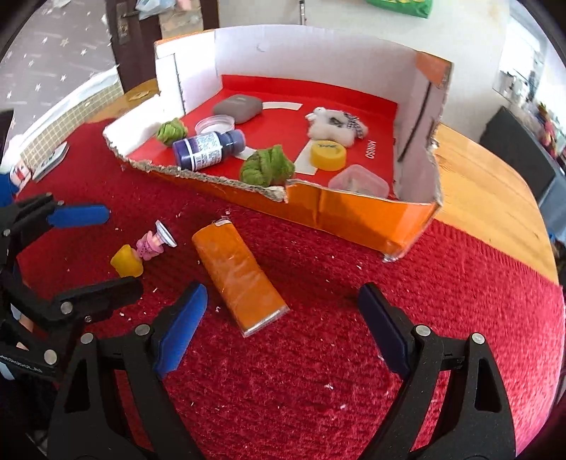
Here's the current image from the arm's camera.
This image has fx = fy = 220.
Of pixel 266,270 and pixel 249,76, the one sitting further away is pixel 249,76.
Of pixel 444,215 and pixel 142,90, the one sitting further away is pixel 142,90.
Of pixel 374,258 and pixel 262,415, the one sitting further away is pixel 374,258.
